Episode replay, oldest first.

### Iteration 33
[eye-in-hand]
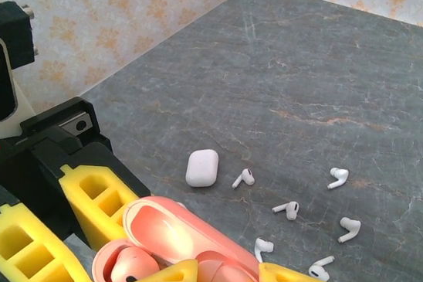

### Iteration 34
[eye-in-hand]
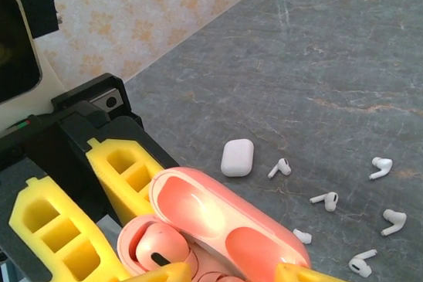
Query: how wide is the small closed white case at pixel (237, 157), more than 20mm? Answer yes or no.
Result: Yes.
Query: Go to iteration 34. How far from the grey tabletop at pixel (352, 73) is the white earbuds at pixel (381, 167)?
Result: Just about 188mm.
